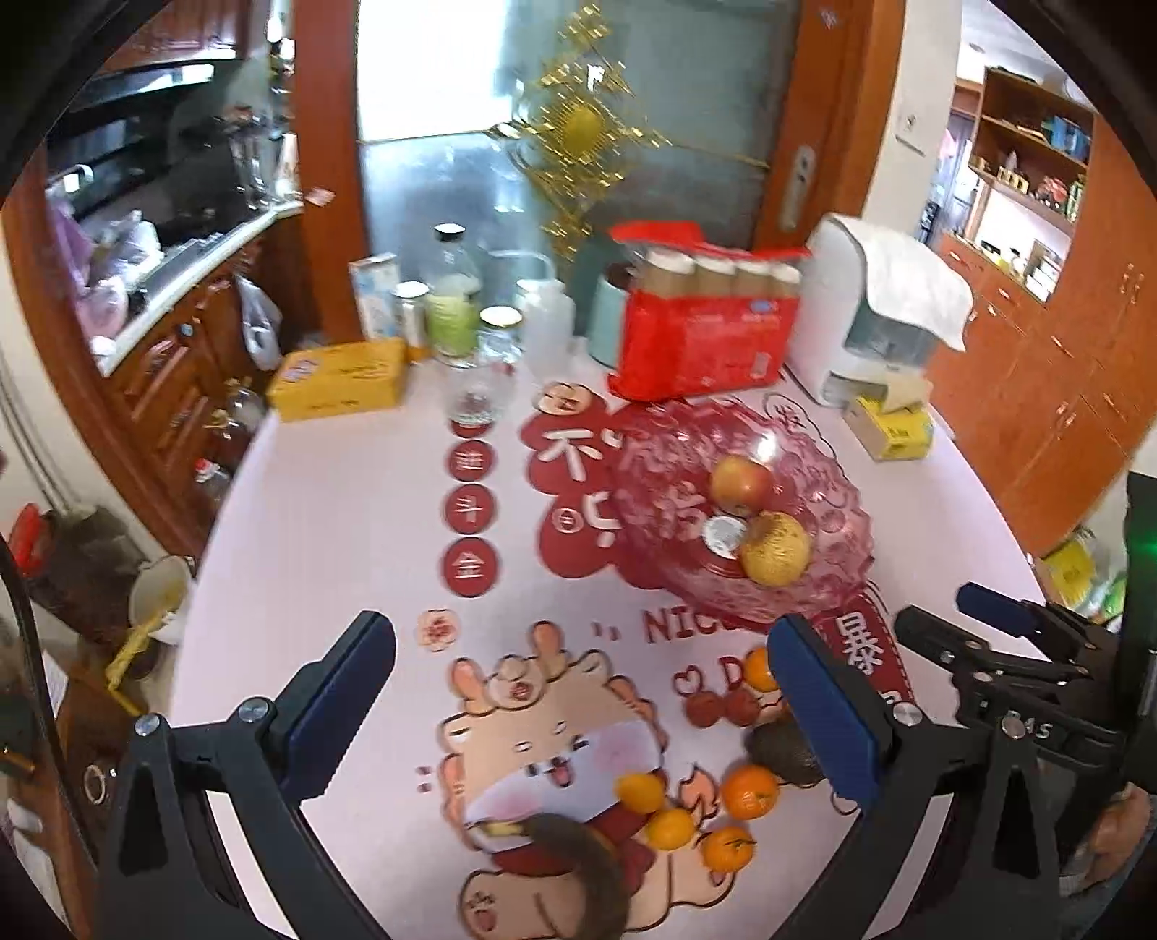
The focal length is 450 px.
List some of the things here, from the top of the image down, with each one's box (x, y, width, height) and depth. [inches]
- red tissue roll package: [609, 222, 199, 179], 19.5 in
- glass bottle: [424, 223, 58, 135], 20.0 in
- glass jar: [439, 307, 82, 120], 20.3 in
- yellow box: [268, 337, 139, 85], 19.2 in
- yellow box: [845, 396, 89, 65], 20.8 in
- pink glass fruit bowl: [613, 400, 260, 230], 18.4 in
- red apple: [710, 454, 64, 64], 16.5 in
- yellow pear: [738, 512, 73, 75], 14.3 in
- orange tangerine: [743, 646, 36, 47], 12.7 in
- orange tangerine: [721, 764, 59, 57], 9.8 in
- orange tangerine: [699, 826, 57, 47], 8.7 in

